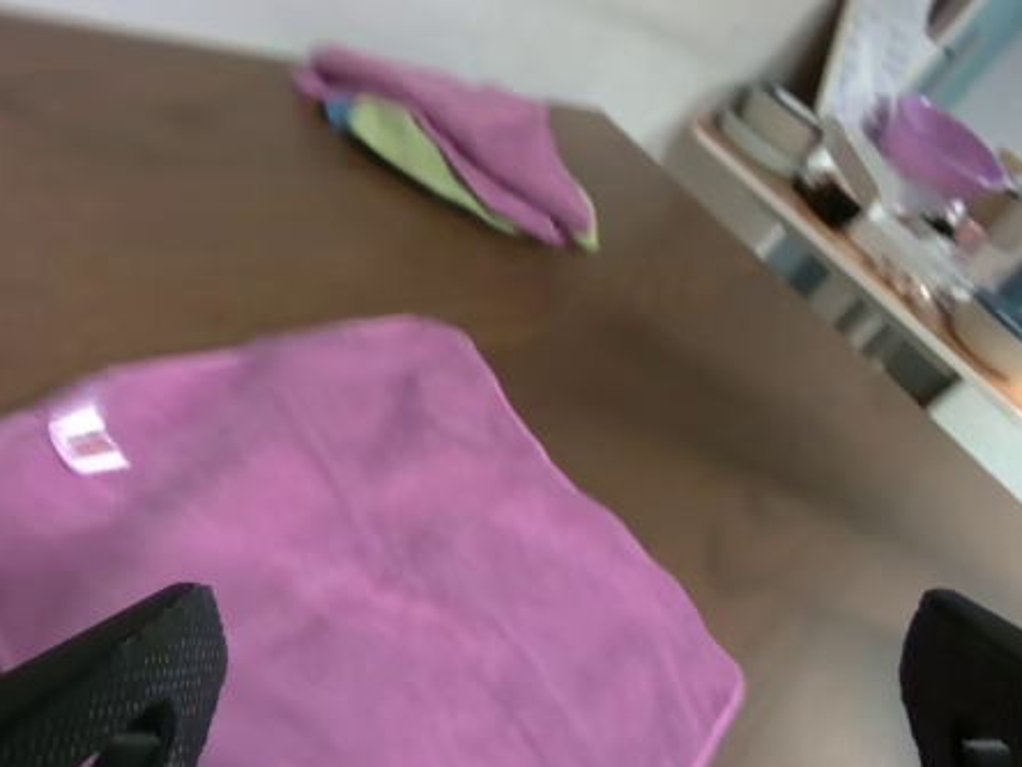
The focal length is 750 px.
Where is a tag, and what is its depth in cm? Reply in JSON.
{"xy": [93, 454], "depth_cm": 29.2}
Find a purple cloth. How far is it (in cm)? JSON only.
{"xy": [466, 632], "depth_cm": 32.9}
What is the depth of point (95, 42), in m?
0.51
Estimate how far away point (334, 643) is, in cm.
29.5
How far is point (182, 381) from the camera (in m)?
0.34
